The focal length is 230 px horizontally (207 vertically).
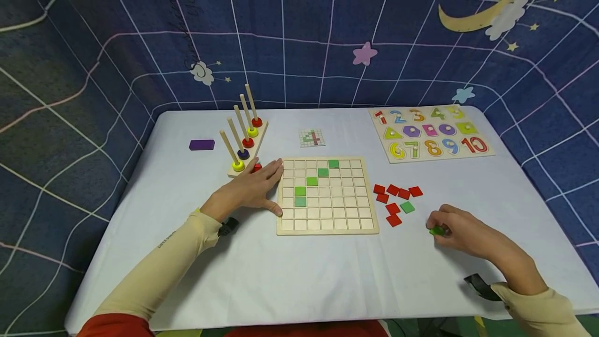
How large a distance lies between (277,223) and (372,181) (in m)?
0.256

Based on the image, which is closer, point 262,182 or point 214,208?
point 214,208

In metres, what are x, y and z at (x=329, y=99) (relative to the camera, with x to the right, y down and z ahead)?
(0.076, -0.245, 0.718)

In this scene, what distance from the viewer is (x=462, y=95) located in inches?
27.63

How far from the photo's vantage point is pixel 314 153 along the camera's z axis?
2.013 feet

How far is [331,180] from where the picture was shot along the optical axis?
56.1cm

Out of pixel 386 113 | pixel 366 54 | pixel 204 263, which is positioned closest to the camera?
pixel 204 263

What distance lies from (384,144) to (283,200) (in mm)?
331

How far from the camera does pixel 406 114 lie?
697 mm

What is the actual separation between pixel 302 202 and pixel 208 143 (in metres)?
0.325

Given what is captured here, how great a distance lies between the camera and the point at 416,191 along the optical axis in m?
0.549

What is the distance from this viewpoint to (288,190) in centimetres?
54.4

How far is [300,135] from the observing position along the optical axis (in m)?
0.649

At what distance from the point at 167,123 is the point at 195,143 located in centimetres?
15.2

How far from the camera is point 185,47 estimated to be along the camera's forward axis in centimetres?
55.7

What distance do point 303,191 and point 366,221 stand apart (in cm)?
16.2

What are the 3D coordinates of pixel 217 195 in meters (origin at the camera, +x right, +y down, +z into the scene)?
(-0.166, 0.056, 0.425)

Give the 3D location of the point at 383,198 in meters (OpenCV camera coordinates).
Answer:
(0.186, 0.079, 0.535)

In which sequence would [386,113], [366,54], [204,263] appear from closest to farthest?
1. [204,263]
2. [366,54]
3. [386,113]

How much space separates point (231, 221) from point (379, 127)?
49.1 cm

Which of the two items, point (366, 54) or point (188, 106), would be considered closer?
point (366, 54)

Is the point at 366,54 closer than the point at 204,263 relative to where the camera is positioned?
No

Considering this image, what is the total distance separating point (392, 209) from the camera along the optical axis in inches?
20.59
